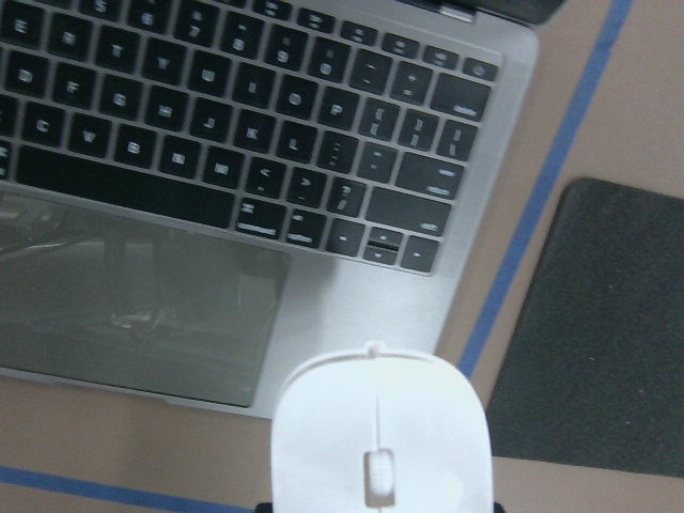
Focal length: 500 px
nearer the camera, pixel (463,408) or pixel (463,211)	pixel (463,408)
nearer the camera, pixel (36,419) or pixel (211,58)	pixel (211,58)
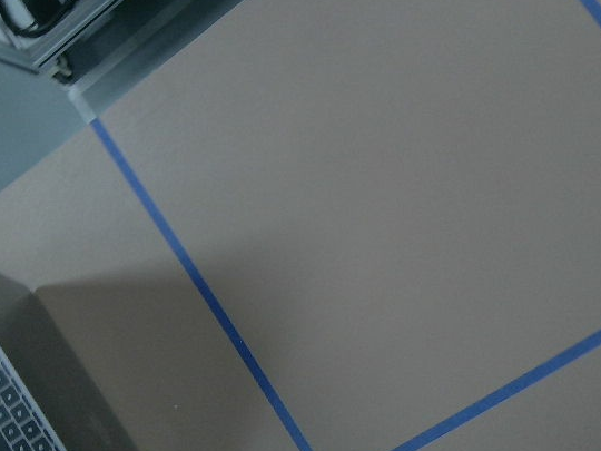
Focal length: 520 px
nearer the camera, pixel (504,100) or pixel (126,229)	pixel (504,100)
